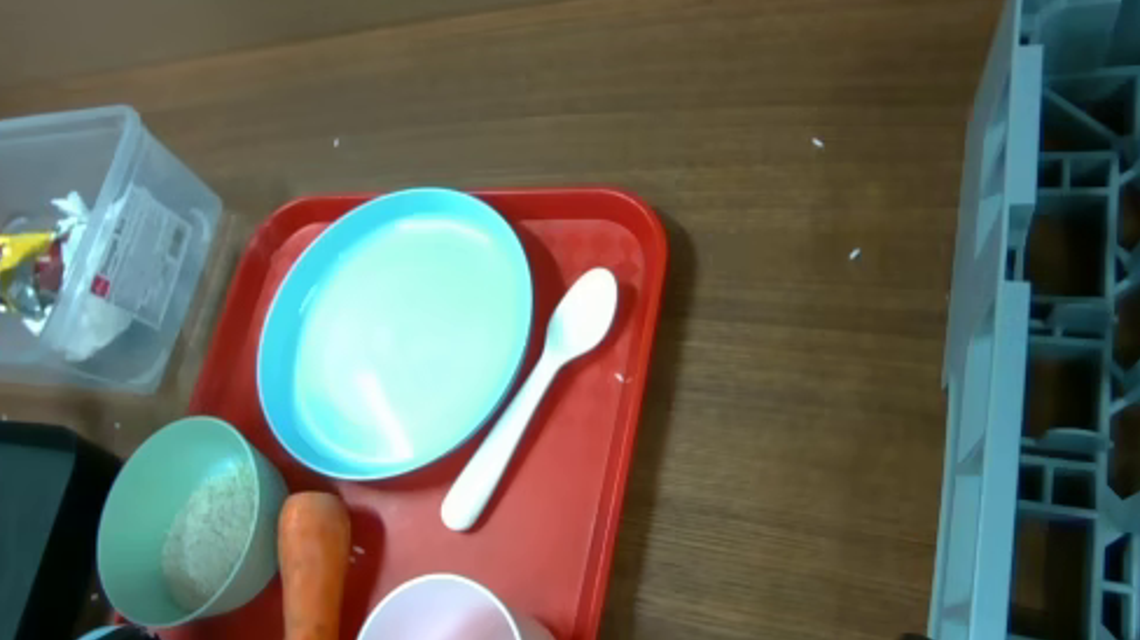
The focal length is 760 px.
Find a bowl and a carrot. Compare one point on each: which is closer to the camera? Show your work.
Bowl: at (195, 449), depth ≈ 47.4 cm
Carrot: at (316, 517), depth ≈ 40.1 cm
Depths: 40.1 < 47.4
Closer to the camera: carrot
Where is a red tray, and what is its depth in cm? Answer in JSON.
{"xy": [538, 545], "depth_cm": 38.6}
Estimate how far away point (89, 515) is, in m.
0.495
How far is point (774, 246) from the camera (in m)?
0.394
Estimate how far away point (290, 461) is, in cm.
46.5
